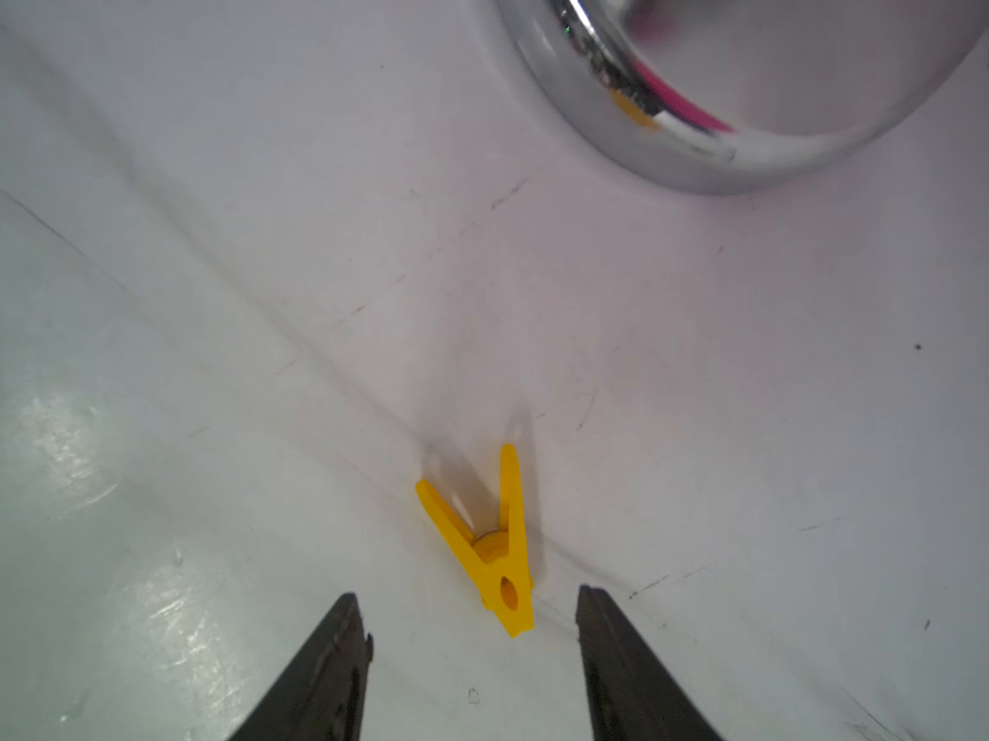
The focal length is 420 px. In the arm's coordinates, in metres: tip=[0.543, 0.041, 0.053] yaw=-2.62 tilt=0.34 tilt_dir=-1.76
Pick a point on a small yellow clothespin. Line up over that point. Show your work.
Small yellow clothespin: at (492, 557)
Spot straight below the gripper: (431, 522)
Gap right in the image ≈ 0.018 m
Gap up in the image ≈ -0.009 m
Image right, in the arm's axes = (cos(yaw), sin(yaw)) = (cos(-2.62), sin(-2.62)) = (-0.867, -0.498)
Image up, in the arm's axes = (-sin(yaw), cos(yaw)) = (0.498, -0.867)
Move = gap right · image right + gap up · image up = 0.018 · (-0.867, -0.498) + (-0.009) · (0.498, -0.867) = (-0.020, -0.001) m
Target = tip + move = (0.543, 0.041) + (-0.020, -0.001) = (0.523, 0.040) m
Distance to move = √((-0.020)² + (-0.001)²) = 0.02002 m
Lined up to begin with (within 0.02 m)? 0.02002 ≥ 0.02, so no
